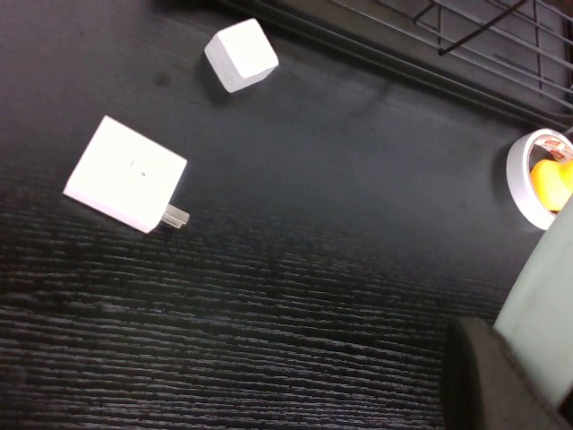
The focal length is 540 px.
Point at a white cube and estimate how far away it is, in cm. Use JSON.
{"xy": [240, 55], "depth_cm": 37.4}
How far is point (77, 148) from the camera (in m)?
0.331
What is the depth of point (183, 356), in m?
0.332
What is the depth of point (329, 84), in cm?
44.2
